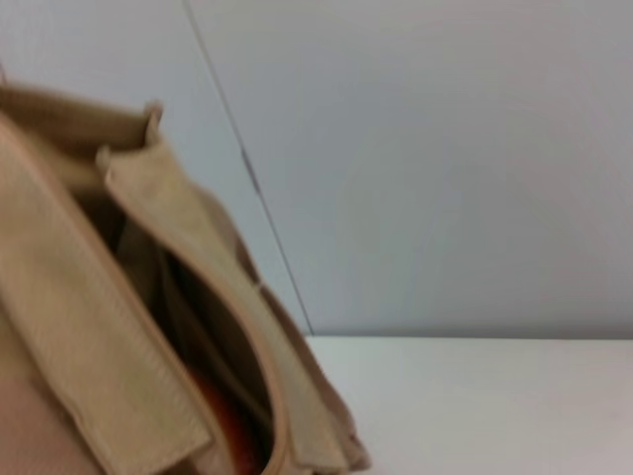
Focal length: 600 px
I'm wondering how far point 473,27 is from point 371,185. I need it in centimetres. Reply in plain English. The actual distance between point 371,185 and point 473,27 is close to 15.8cm.
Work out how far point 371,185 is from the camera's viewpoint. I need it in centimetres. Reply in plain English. In this image, the depth of point 371,185 is roughly 53.6cm.
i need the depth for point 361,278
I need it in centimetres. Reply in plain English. The distance between the lens and point 361,278 is 58.8cm.
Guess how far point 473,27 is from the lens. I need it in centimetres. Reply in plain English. Point 473,27 sits 43.9cm from the camera.
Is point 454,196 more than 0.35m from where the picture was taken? yes
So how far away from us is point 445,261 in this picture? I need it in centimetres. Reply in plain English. From the lens, point 445,261 is about 52.3cm away.
